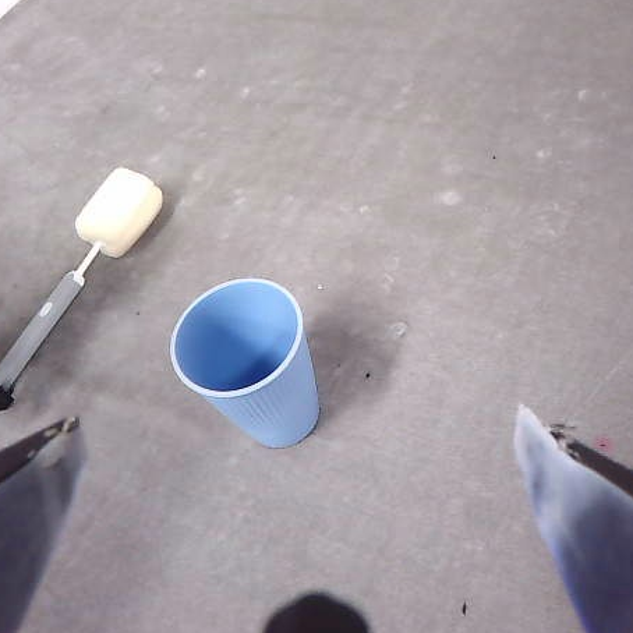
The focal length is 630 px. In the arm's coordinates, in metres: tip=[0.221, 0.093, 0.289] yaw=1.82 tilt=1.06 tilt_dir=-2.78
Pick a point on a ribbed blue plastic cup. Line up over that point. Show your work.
Ribbed blue plastic cup: pixel (241, 356)
Going straight down, the gripper lands: below the picture
Gap right in the picture ~ -0.088 m
Gap up in the picture ~ 0.186 m
Picture right, in the arm's axes = (cos(yaw), sin(yaw)) = (cos(1.82), sin(1.82)) = (-0.247, 0.969)
Picture up, in the arm's axes = (-sin(yaw), cos(yaw)) = (-0.969, -0.247)
Move = gap right * picture right + gap up * picture up = -0.088 * (-0.247, 0.969) + 0.186 * (-0.969, -0.247) = (-0.158, -0.131) m
Target = tip + move = (0.221, 0.093) + (-0.158, -0.131) = (0.063, -0.038) m
Distance to move = sqrt((-0.158)**2 + (-0.131)**2) = 0.205 m
Lined up to begin with (within 0.02 m)? 0.205 >= 0.02, so no
